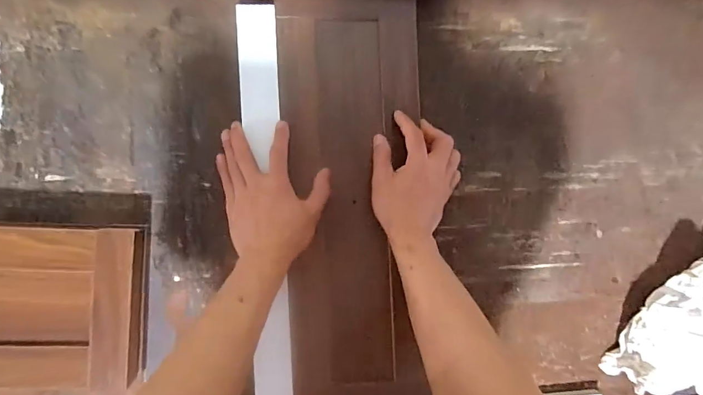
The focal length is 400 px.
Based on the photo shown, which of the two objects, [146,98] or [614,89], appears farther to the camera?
[614,89]

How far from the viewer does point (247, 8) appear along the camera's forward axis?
487 mm

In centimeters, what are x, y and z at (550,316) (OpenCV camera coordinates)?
(26.7, 16.0, 54.0)

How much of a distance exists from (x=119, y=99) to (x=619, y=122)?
0.650m

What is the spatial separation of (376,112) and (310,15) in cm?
14.1

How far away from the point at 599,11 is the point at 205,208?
0.578 meters

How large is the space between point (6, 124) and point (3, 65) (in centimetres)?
7.2

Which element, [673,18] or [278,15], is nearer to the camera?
[278,15]

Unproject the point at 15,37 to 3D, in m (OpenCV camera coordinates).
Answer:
(-0.401, -0.190, 0.479)

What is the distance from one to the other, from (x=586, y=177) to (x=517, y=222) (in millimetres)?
112

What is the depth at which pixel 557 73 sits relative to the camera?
534 mm

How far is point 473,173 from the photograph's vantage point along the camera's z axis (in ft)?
1.733

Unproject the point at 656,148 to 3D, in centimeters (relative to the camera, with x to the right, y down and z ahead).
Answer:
(42.2, -6.7, 56.0)

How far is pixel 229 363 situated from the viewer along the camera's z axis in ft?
1.107

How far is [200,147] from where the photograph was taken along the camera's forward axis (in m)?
0.491

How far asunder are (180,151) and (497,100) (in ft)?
1.340

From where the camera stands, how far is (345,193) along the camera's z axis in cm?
49.7

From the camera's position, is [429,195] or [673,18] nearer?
[429,195]

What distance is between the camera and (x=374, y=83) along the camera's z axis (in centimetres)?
50.2

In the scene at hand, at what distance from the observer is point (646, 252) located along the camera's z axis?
1.792ft

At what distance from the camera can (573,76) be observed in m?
0.537
